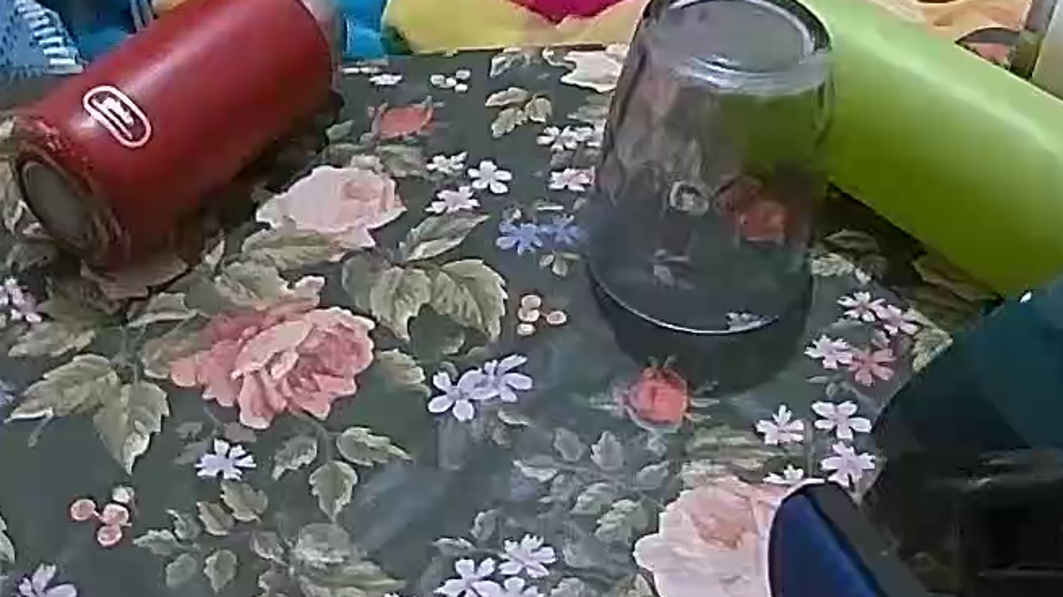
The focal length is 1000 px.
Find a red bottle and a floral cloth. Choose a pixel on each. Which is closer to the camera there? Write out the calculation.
Red bottle: at (189, 117), depth ≈ 30.7 cm
Floral cloth: at (221, 474), depth ≈ 25.8 cm
Depths: 25.8 < 30.7
Closer to the camera: floral cloth
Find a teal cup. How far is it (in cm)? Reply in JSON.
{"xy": [1057, 369], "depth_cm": 17.7}
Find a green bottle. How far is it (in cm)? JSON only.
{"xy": [984, 150], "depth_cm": 25.6}
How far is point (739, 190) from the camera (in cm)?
25.1
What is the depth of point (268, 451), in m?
0.263
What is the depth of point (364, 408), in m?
0.272
